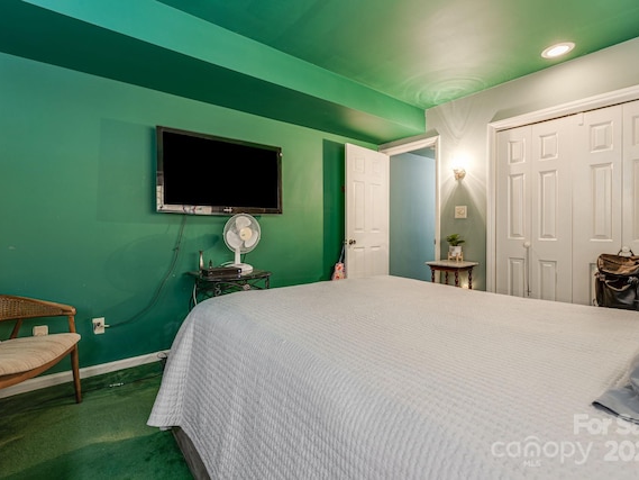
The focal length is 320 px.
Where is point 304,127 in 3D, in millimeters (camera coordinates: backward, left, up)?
(-3662, 161, 1274)

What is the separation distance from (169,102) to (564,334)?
314cm

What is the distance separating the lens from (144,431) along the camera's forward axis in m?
1.79

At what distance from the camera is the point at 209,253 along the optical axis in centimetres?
305

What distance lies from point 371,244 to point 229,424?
311 cm

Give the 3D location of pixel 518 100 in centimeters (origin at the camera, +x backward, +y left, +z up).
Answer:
(-306, -193, 135)

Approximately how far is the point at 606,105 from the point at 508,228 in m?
1.25

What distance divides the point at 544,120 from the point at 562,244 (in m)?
1.15

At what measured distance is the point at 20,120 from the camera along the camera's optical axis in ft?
7.47

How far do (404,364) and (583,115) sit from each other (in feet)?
10.0

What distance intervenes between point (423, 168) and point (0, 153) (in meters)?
5.05

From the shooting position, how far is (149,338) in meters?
2.77

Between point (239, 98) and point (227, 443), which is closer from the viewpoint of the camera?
point (227, 443)

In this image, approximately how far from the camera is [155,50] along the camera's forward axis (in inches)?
83.8

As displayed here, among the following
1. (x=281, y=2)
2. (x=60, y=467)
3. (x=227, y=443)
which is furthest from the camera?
(x=281, y=2)

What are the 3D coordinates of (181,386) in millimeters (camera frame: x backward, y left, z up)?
(-1534, 645, -684)

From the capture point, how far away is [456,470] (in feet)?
1.81

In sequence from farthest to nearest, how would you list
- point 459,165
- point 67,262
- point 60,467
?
point 459,165, point 67,262, point 60,467

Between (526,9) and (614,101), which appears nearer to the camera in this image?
(526,9)

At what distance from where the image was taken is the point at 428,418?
2.12 feet

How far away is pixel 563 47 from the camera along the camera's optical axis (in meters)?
2.51

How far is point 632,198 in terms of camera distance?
244 cm

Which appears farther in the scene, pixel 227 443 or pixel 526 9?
pixel 526 9
